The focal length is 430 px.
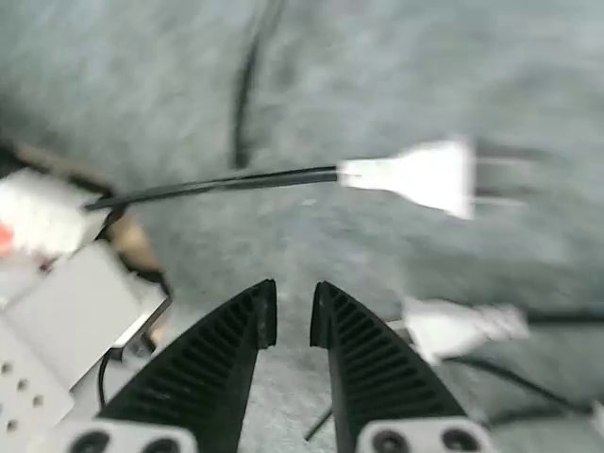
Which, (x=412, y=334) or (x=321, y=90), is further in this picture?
(x=412, y=334)

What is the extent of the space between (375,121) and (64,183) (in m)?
0.157

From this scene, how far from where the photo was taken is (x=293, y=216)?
173 millimetres

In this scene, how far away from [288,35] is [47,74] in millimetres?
106

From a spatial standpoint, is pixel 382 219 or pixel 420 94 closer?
pixel 420 94

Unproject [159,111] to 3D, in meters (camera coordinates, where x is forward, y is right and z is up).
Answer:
(0.166, -0.053, 0.043)

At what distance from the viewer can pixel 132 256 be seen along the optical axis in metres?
0.223

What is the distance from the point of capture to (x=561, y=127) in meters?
0.123

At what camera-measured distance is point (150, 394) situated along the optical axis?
84 millimetres

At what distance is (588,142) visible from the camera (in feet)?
0.403

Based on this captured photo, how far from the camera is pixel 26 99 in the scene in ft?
0.611

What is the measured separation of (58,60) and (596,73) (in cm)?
18.3

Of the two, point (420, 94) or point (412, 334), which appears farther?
point (412, 334)

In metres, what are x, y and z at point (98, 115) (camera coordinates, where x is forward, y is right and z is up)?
(0.178, -0.082, 0.044)

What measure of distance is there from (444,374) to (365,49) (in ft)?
0.468

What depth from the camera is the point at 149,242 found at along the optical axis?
0.697 feet

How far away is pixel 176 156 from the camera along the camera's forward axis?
6.92 inches
